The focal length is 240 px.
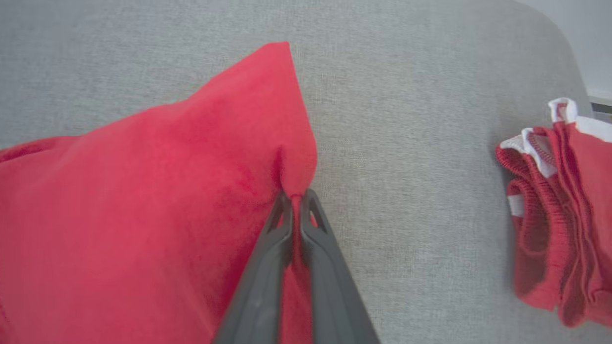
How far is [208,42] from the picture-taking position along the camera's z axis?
0.22 metres

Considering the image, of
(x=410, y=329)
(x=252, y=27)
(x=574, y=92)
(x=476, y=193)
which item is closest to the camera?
(x=410, y=329)

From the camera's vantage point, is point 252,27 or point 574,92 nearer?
point 252,27

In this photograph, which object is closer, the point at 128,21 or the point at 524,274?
the point at 524,274

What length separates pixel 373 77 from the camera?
0.22 metres

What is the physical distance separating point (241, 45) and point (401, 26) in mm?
156

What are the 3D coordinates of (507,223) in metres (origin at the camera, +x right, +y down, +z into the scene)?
(0.167, 0.043, 0.195)

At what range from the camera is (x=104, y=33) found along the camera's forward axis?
209 mm

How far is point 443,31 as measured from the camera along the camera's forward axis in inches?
9.93

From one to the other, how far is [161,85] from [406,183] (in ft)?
0.69

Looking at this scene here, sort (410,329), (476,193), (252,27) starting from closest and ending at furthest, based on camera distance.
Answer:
(410,329) < (476,193) < (252,27)

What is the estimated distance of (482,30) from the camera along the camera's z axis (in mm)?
262

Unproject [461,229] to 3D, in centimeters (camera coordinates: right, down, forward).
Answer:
(12.4, 4.6, 18.8)

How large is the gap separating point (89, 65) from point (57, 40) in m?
0.04

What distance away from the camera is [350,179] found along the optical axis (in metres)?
0.19

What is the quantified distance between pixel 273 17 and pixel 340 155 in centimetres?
14.8

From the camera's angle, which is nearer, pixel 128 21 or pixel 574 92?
pixel 128 21

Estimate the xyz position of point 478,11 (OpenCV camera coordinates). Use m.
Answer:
(0.191, -0.179, 0.273)

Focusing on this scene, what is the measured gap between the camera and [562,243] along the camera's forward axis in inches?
6.07

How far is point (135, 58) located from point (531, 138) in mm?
320

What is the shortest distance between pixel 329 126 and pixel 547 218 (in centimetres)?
17.5

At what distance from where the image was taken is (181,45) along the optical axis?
0.21 meters

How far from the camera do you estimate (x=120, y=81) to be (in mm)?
195
